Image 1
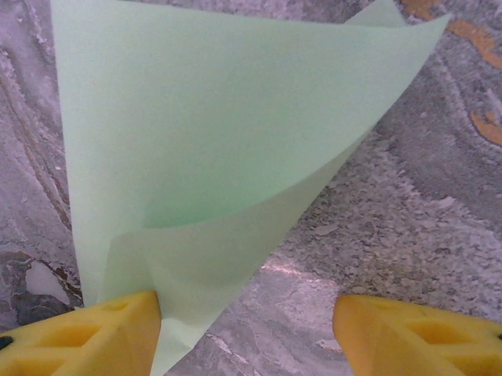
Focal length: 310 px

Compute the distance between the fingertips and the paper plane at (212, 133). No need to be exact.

about 53 millimetres

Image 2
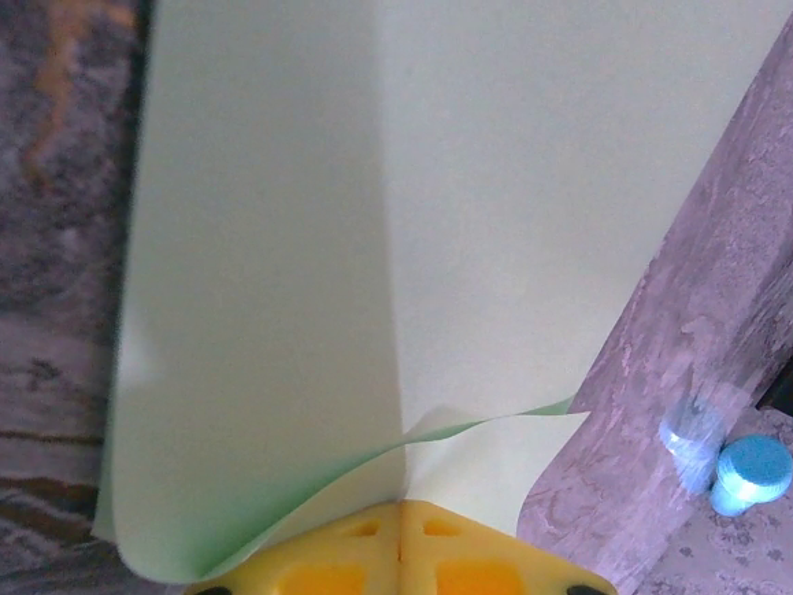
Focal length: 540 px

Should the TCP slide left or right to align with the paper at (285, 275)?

left

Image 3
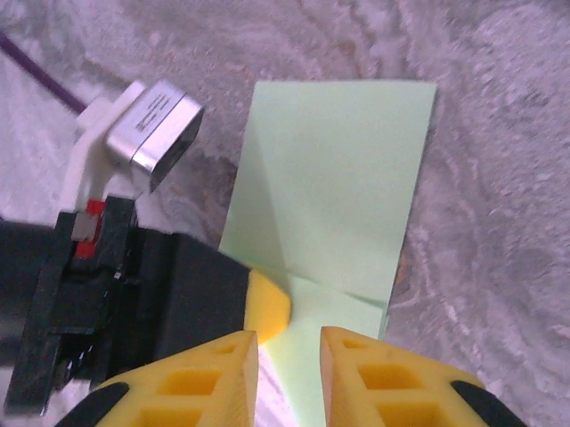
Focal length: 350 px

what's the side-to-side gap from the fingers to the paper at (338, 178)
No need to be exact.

right by 25 millimetres

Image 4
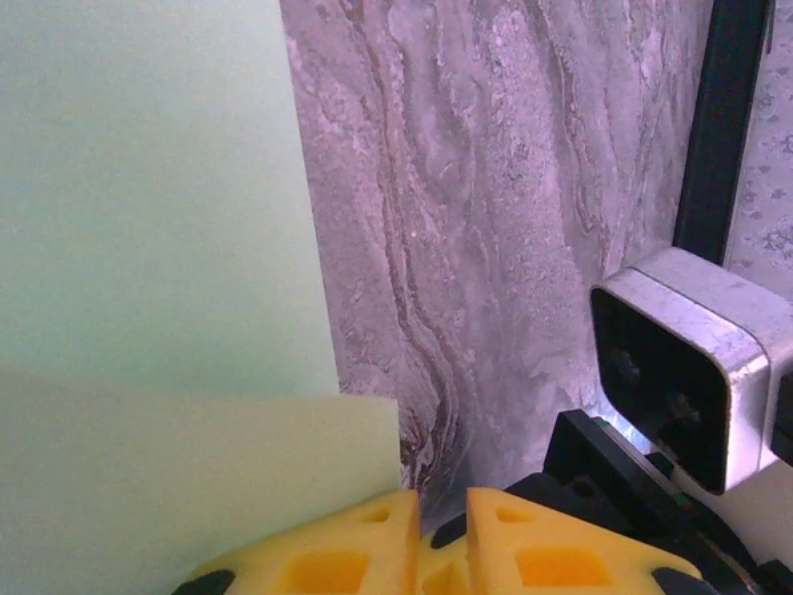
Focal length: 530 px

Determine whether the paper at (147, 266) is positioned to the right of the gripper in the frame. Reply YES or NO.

NO

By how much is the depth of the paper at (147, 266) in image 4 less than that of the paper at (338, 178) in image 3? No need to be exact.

106 millimetres

